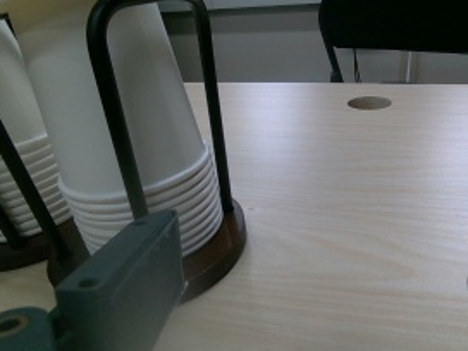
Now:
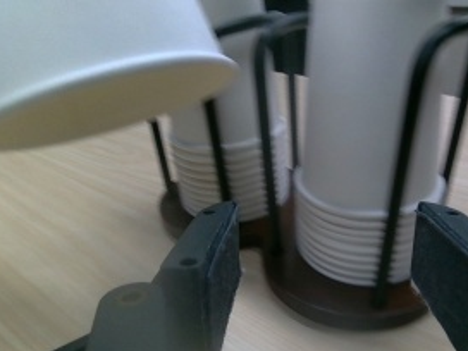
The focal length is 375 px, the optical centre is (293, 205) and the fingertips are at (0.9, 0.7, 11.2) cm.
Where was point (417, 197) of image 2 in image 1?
[170, 169]
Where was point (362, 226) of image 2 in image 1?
[118, 208]
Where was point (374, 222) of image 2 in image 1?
[129, 202]
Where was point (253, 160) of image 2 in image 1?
[6, 171]
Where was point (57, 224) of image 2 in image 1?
out of view
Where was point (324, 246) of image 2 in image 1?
[96, 238]
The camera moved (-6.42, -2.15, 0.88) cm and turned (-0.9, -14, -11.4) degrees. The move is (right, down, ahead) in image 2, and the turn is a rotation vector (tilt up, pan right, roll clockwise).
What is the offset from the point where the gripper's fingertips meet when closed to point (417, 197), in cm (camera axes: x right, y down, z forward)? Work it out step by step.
In image 1: (170, 169)
Lens distortion: small
Without the rotation = (170, 169) rotated by (0.9, 14, 11.4) degrees = (275, 151)
Parallax in x = 275 - 417 = -142 px
Pixels from centre = 275 - 293 = -18 px
Depth = (focal length * move right - pixels from centre * move ahead) / parallax = (375 * (-6.42) - (-18) * 0.88) / (-142) = (-2407.5 - (-15.84)) / (-142) = -2391.66 / (-142) = 16.8 cm
Right of the camera = (x - centre x) * depth / focal length = (417 - 293) * 16.8 / 375 = 5.6 cm
Down from the camera = (y - centre y) * depth / focal length = (197 - 205) * 16.8 / 375 = -0.4 cm
Offset = (right, down, depth) - fingertips = (5.6, -0.4, 16.8) - (0.9, 0.7, 11.2) = (4.7, -1.1, 5.6) cm
Would closing now pinch that exact spot? no
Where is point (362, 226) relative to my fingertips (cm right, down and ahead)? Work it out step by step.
In image 1: (118, 208)
Lens distortion: small
Without the rotation = (118, 208) rotated by (0.9, 14, 11.4) degrees = (223, 179)
Parallax in x = 223 - 362 = -139 px
Pixels from centre = 223 - 293 = -70 px
Depth = (focal length * move right - pixels from centre * move ahead) / parallax = (375 * (-6.42) - (-70) * 0.88) / (-139) = (-2407.5 - (-61.6)) / (-139) = -2345.9 / (-139) = 16.9 cm
Right of the camera = (x - centre x) * depth / focal length = (362 - 293) * 16.9 / 375 = 3.1 cm
Down from the camera = (y - centre y) * depth / focal length = (226 - 205) * 16.9 / 375 = 0.9 cm
Offset = (right, down, depth) - fingertips = (3.1, 0.9, 16.9) - (0.9, 0.7, 11.2) = (2.2, 0.2, 5.7) cm
Would closing now pinch that exact spot? no
